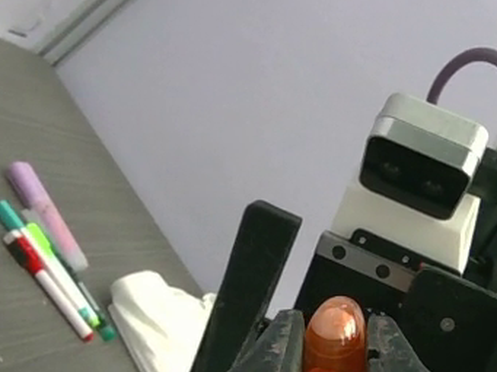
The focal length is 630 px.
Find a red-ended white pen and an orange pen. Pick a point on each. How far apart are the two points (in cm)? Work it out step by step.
Red-ended white pen: pixel (21, 250), depth ≈ 51.9 cm
Orange pen: pixel (334, 350), depth ≈ 12.6 cm
Offset in the image plane ≈ 26.4 cm
Depth offset = 51.9 - 12.6 = 39.3 cm
Total distance = √(offset in the image plane² + depth offset²) = √(26.4² + 39.3²) = 47.3 cm
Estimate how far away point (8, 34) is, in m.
0.794
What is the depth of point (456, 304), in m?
0.249
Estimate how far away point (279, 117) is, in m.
0.811
